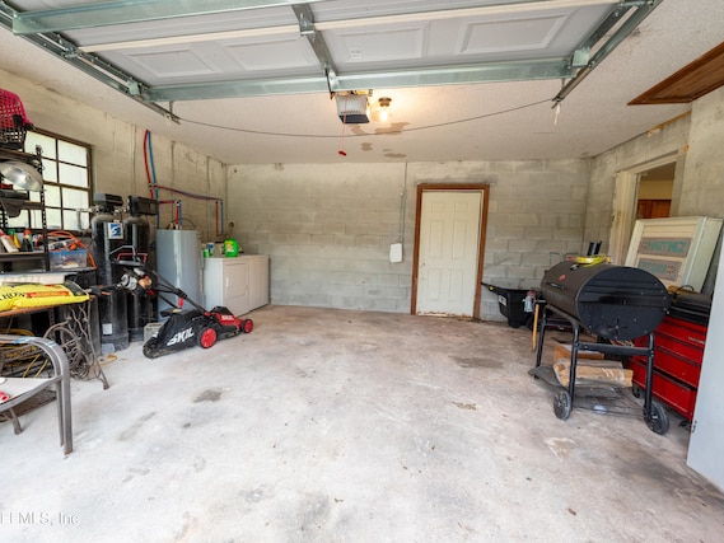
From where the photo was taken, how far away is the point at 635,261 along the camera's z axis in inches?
122

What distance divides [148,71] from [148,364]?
2383mm

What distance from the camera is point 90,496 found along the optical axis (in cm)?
130

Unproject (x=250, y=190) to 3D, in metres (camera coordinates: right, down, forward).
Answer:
(-1.94, -1.40, 5.24)

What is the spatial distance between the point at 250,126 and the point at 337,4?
6.94 feet

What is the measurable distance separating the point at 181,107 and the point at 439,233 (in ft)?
12.1

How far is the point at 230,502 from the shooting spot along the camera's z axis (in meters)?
1.33

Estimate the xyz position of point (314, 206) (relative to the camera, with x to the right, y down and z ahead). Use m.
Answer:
(-0.81, -1.08, 5.16)

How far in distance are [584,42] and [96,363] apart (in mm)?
3921

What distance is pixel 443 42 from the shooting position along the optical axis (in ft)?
6.33

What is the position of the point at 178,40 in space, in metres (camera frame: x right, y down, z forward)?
(-1.09, -1.37, 1.79)

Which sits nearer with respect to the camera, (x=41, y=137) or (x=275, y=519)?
(x=275, y=519)

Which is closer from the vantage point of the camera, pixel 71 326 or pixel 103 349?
pixel 71 326

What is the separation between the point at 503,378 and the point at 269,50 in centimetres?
310

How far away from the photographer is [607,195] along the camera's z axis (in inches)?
161

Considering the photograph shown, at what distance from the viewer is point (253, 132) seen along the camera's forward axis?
3.58 metres

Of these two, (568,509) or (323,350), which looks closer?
(568,509)

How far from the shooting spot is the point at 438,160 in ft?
15.6

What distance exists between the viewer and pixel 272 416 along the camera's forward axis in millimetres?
2000

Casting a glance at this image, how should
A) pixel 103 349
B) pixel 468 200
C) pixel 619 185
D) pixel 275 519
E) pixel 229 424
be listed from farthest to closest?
1. pixel 468 200
2. pixel 619 185
3. pixel 103 349
4. pixel 229 424
5. pixel 275 519

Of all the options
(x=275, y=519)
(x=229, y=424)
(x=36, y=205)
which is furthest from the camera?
(x=36, y=205)

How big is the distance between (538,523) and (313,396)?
4.76 feet

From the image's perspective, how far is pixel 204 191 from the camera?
470 centimetres
